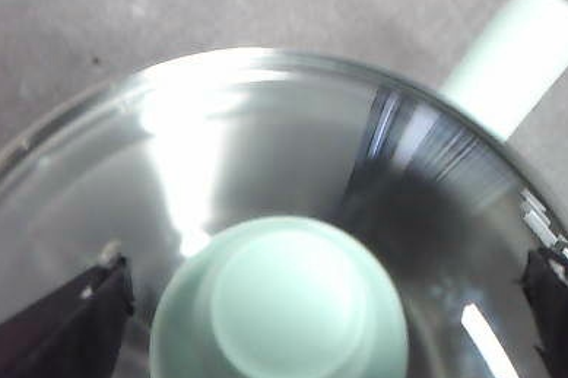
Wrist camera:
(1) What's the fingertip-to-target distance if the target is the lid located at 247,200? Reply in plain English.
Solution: 0.082 m.
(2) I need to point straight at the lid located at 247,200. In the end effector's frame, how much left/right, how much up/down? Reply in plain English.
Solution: The gripper should go 0.026 m left and 0.025 m down.
